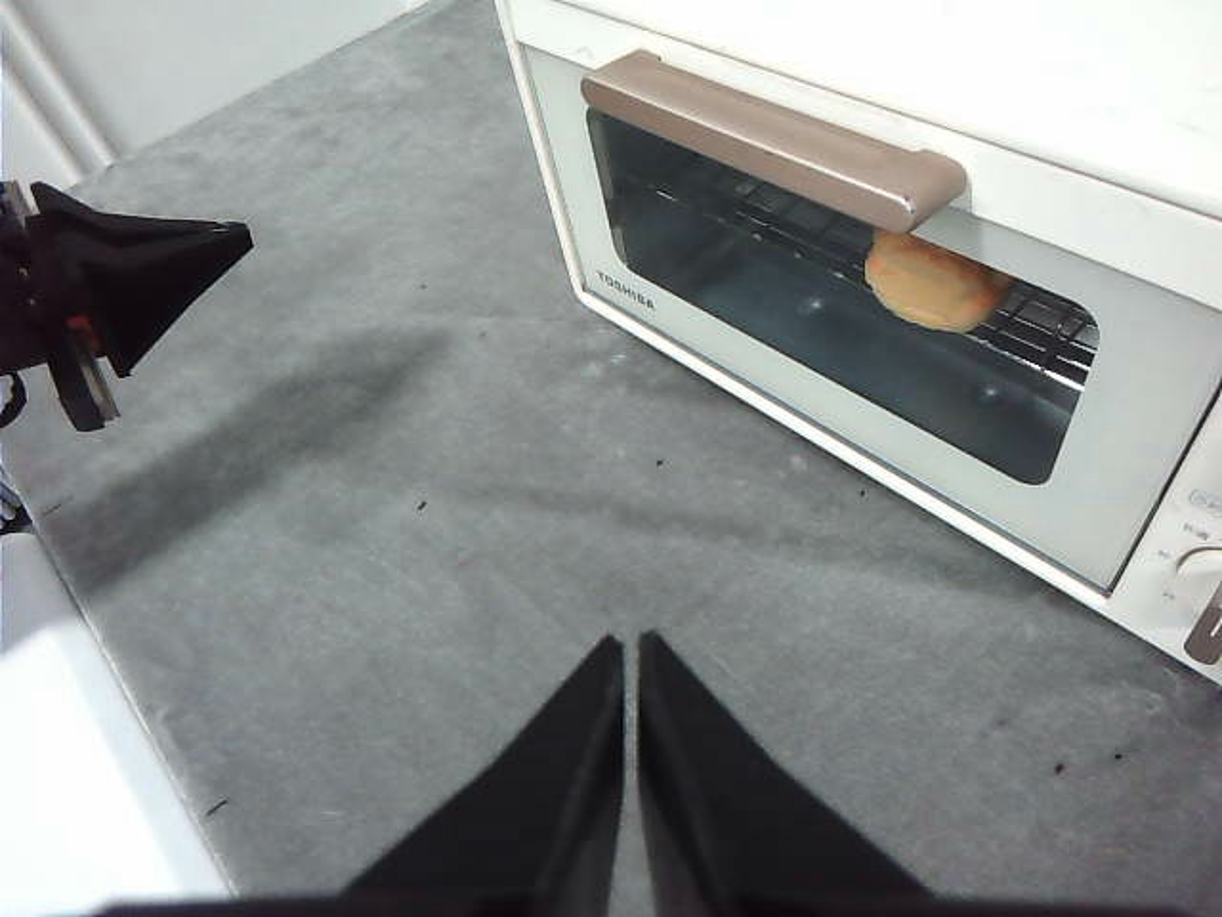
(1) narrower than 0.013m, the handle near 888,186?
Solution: no
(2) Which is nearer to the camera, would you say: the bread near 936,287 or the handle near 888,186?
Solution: the handle
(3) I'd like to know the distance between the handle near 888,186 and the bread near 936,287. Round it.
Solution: 0.08m
